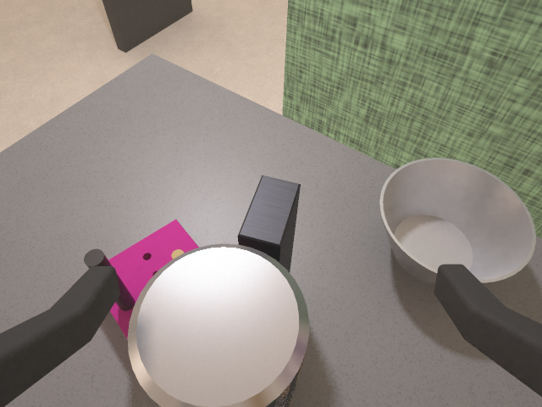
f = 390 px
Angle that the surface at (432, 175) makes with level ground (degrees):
68
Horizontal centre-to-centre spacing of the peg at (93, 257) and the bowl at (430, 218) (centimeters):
21.8
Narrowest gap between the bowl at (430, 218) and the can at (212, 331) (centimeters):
9.1
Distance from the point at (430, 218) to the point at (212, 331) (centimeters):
23.1
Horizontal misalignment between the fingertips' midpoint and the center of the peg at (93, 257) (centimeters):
9.3
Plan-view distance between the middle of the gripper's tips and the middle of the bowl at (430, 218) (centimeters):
15.5
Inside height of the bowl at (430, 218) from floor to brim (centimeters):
4.4
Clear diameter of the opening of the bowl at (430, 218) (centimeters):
9.6
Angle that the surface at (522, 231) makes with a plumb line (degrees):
21
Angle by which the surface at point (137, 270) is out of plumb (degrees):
90
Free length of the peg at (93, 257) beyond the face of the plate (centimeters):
5.7
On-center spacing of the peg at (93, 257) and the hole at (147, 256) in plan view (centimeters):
3.2
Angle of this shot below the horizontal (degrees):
54
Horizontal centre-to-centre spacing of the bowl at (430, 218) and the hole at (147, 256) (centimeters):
20.5
